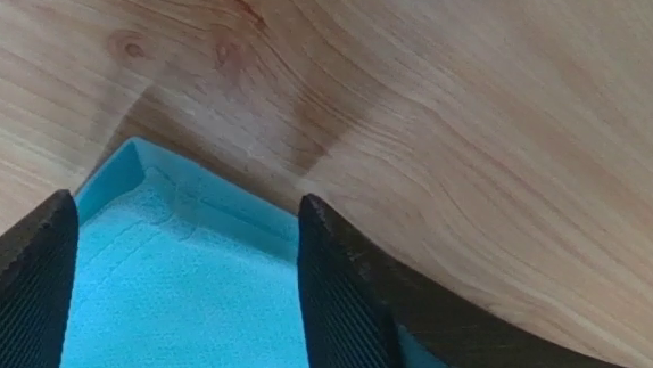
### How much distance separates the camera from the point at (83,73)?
roughly 13.7 cm

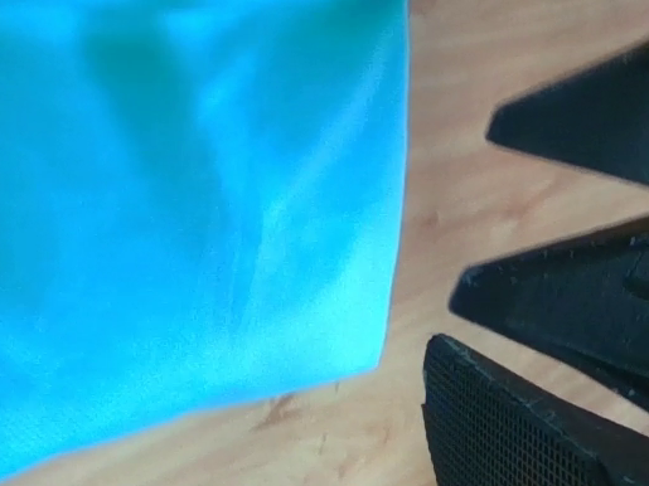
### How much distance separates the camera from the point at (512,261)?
roughly 17.8 cm

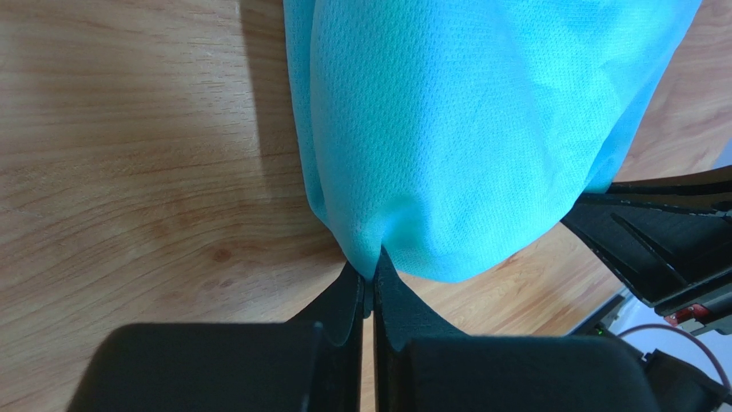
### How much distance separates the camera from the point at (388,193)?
roughly 11.2 cm

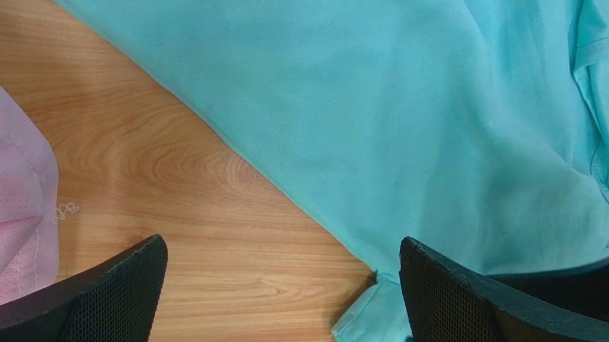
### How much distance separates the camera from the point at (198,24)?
roughly 22.5 cm

